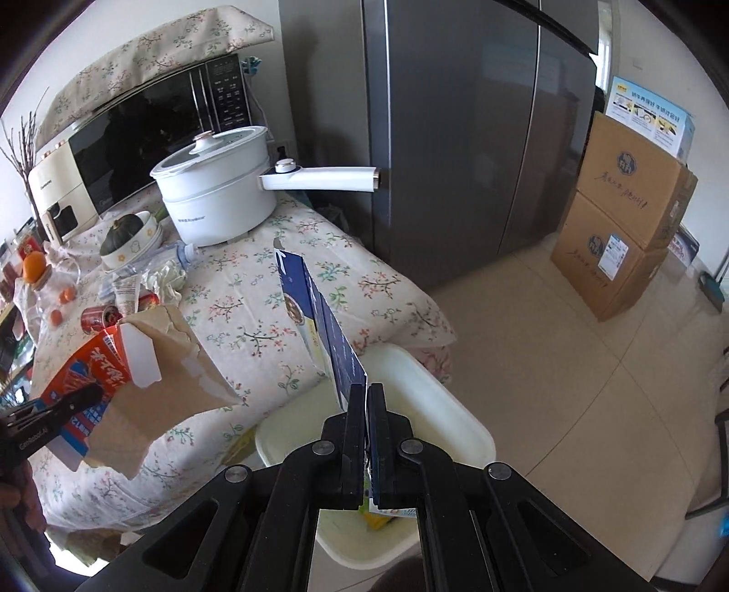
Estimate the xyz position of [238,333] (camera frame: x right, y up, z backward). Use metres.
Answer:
(-0.161, -0.016, -0.329)

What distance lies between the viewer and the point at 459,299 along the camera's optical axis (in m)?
0.760

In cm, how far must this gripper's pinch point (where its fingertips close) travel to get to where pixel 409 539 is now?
21.2

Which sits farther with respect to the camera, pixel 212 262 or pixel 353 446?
pixel 212 262

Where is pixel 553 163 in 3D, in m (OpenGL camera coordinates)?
(0.575, 0.483, -0.620)

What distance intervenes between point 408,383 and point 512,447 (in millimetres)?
341

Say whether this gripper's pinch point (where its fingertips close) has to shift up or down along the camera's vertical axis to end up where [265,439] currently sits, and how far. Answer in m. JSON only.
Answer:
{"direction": "down", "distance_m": 0.103}

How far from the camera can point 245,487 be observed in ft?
0.195

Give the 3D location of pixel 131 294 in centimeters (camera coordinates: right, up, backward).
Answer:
(-38.0, 4.2, -33.4)

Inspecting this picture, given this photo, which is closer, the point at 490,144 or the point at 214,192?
the point at 214,192

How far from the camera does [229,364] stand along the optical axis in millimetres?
300

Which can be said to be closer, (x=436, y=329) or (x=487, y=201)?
(x=436, y=329)

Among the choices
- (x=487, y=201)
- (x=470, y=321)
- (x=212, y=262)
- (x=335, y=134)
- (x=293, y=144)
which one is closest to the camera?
(x=212, y=262)

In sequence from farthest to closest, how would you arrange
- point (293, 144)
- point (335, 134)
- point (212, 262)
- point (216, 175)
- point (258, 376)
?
1. point (293, 144)
2. point (335, 134)
3. point (212, 262)
4. point (216, 175)
5. point (258, 376)

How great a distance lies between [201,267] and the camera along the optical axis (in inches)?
16.72

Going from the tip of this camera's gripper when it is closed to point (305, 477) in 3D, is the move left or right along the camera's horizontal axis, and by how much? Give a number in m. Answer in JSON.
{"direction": "left", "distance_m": 0.017}

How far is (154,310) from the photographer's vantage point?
0.163 m

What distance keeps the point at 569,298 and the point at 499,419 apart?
52.4 cm

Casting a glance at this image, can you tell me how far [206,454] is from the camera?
0.793 feet

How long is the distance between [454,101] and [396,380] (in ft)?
1.618

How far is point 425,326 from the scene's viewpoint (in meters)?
0.369

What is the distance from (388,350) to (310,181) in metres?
0.293

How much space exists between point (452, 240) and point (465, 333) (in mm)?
237

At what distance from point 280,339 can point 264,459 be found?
5.63 inches

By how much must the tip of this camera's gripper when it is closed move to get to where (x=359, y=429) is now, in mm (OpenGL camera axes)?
(-3, 0, 40)

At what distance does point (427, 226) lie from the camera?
0.566 m

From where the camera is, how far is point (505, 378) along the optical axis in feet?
1.986
